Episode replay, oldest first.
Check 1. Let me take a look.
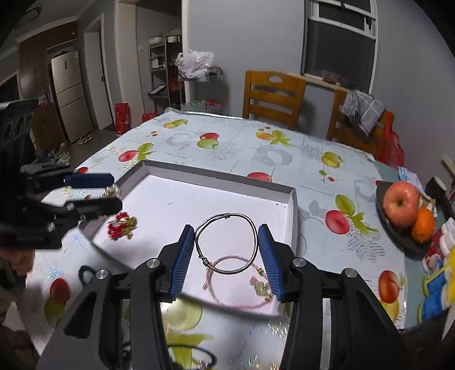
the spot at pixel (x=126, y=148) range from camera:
0.44 meters
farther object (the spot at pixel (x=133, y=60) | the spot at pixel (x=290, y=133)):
the spot at pixel (x=133, y=60)
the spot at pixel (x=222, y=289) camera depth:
0.18 meters
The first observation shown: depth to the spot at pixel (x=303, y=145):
0.46 meters
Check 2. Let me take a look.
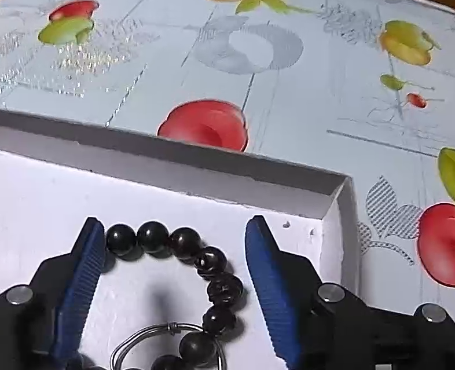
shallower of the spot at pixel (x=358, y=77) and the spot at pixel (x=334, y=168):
the spot at pixel (x=334, y=168)
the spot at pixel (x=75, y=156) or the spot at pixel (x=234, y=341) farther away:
the spot at pixel (x=75, y=156)
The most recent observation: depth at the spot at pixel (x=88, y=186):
0.18 meters
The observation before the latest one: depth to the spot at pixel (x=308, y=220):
0.26 meters
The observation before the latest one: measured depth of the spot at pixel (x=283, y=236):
0.24 meters
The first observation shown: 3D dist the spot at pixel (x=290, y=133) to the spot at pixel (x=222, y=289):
0.48 meters
